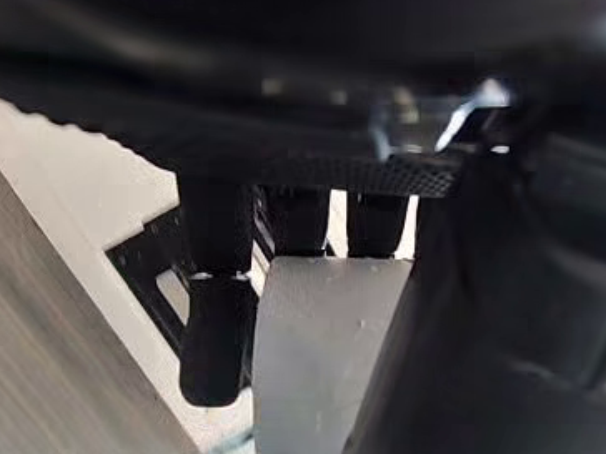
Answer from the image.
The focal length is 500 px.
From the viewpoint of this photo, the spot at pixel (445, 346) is 5.0 centimetres away.
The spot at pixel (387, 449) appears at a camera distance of 5.6 centimetres.
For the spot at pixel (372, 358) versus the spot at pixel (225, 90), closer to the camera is the spot at pixel (225, 90).
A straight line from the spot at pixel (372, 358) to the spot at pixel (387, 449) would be 4.2 centimetres long.
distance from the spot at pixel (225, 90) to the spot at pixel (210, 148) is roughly 1.6 centimetres
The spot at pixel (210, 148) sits 6.8 centimetres from the camera.
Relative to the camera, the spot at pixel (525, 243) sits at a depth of 4.5 centimetres.
